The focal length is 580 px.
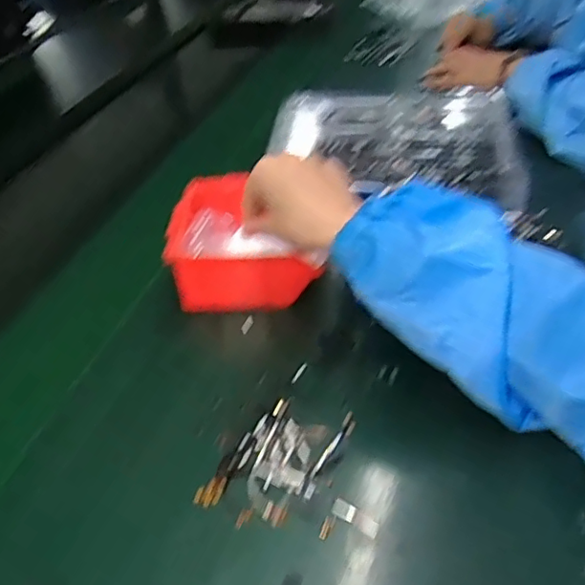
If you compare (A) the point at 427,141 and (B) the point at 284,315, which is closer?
(B) the point at 284,315

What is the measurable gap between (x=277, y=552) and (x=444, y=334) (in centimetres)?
17.1

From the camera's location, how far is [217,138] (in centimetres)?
112.5

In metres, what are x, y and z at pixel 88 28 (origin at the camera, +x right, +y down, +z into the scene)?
(-0.518, -0.671, 1.481)

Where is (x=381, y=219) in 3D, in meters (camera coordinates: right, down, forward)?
(0.060, -0.049, 0.389)

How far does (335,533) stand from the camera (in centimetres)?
36.1

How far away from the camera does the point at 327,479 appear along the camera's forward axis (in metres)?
0.388

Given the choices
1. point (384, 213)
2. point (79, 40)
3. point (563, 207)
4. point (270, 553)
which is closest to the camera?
point (270, 553)

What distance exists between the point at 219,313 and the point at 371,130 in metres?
0.300

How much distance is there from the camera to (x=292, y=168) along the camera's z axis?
1.410ft

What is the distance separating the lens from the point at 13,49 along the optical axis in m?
1.152

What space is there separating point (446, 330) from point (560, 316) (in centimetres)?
6.9

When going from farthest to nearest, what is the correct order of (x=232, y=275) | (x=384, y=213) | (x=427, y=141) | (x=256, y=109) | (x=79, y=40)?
1. (x=79, y=40)
2. (x=256, y=109)
3. (x=427, y=141)
4. (x=232, y=275)
5. (x=384, y=213)

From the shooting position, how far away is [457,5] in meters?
1.067

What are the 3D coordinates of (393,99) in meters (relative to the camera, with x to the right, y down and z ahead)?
(0.125, -0.239, 0.723)

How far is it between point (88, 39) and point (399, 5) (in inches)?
32.54

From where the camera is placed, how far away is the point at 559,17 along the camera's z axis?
846 mm

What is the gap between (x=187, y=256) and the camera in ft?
1.635

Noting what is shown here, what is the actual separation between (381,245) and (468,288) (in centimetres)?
6.2

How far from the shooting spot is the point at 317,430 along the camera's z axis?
0.415 m

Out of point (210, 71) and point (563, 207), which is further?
point (210, 71)

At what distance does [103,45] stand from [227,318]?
128.8 cm

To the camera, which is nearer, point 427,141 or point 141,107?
point 427,141
